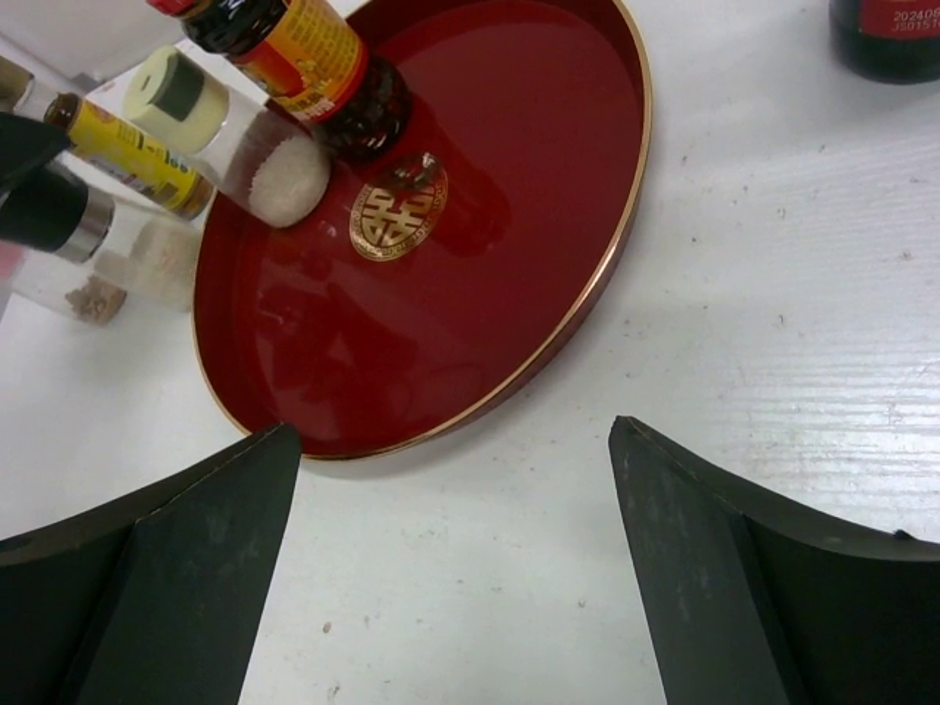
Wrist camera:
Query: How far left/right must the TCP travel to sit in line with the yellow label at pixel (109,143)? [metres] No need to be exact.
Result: left 0.24 metres
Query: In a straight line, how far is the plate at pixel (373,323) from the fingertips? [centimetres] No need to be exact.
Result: approximately 17 centimetres
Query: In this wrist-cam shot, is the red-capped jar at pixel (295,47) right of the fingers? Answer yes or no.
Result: no
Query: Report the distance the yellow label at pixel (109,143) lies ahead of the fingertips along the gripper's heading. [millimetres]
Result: approximately 284 millimetres
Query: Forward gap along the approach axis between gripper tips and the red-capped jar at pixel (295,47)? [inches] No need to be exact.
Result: approximately 9 inches
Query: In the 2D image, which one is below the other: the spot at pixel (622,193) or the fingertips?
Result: the fingertips
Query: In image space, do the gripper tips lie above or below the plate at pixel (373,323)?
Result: below
